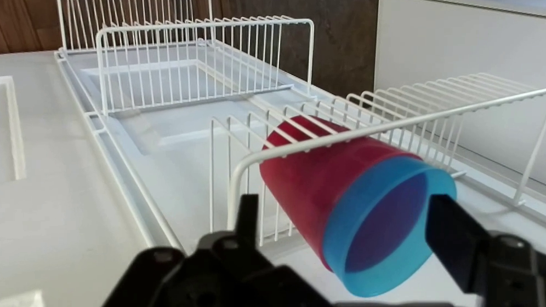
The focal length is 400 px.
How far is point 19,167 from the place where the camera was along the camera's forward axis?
403 millimetres

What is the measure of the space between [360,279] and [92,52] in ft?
2.53

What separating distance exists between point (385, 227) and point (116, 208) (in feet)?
0.76

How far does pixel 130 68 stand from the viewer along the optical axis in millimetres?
719

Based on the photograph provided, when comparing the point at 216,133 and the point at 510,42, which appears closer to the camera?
the point at 216,133

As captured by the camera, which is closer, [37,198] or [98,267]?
[98,267]

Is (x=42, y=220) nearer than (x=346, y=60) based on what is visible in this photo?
Yes

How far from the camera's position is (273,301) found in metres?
0.09

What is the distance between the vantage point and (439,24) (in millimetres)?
1017

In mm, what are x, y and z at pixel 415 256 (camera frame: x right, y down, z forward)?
(78, 56, 218)

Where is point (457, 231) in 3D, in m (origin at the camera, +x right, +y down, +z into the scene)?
(0.063, 0.027, 0.138)

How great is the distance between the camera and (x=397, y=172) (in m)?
0.19

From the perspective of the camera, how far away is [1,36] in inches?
31.65

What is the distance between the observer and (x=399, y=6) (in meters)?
1.11

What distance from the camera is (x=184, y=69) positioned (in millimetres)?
734

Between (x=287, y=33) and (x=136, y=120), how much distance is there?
0.67 m

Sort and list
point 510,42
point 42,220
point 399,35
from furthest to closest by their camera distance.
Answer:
1. point 399,35
2. point 510,42
3. point 42,220

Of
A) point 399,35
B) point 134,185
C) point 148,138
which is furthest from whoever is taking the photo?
point 399,35

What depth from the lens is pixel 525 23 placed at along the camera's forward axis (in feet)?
2.77

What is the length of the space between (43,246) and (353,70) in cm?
107.9

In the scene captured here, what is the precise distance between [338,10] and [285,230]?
93.7 cm

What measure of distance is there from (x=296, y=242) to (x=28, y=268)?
19.2 cm

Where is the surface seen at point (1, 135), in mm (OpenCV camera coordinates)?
(-318, -21, 472)
